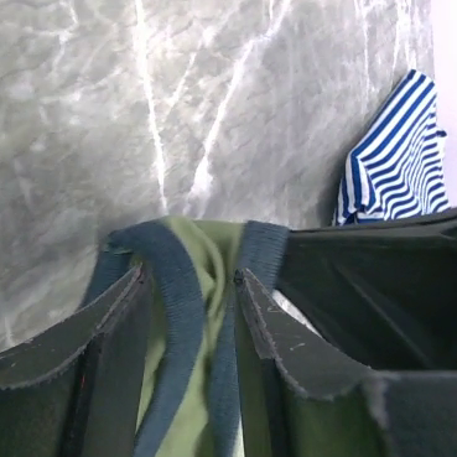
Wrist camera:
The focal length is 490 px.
The striped cloth at [393, 177], relative to the gripper: left side or right side? Reply in plain English. -> Should be right.
How far away is the fabric at [190, 409] from the hand's fingertips? Reply in plain English. -> Looks like 8.6 centimeters.
Is the striped cloth at [393, 177] still farther away than 7 centimeters along the line the tool tip is pointing? Return a boolean. -> true
